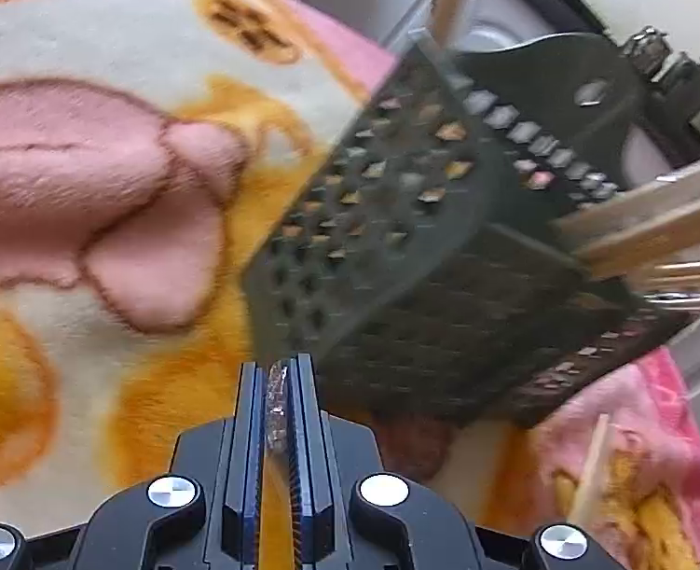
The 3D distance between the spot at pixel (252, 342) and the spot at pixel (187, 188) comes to 0.072 metres.
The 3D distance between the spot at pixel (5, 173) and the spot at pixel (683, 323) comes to 0.294 metres.
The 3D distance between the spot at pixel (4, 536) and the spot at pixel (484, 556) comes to 0.068 metres.
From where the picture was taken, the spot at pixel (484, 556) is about 0.077 metres away.
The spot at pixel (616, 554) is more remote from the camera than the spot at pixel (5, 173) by 0.122 metres.
